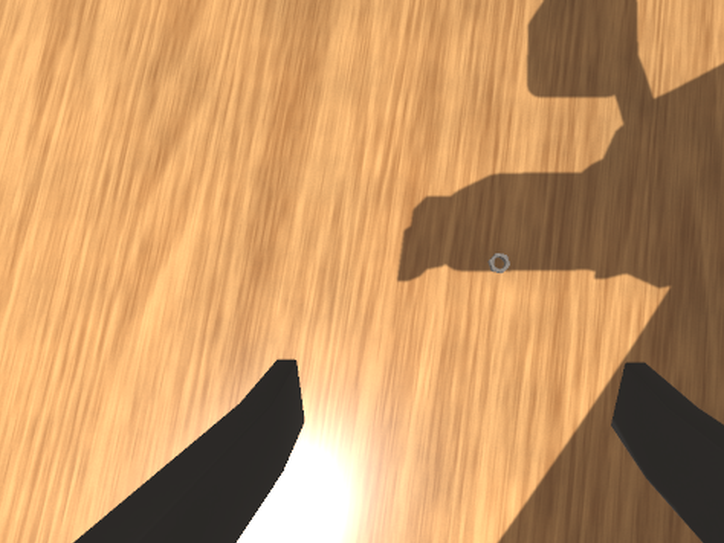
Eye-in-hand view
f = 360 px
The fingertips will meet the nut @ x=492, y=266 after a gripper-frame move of 1 in to the right, 0 in up and 4 in forward.
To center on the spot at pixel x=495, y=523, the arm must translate right.
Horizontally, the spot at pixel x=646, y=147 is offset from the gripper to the right.
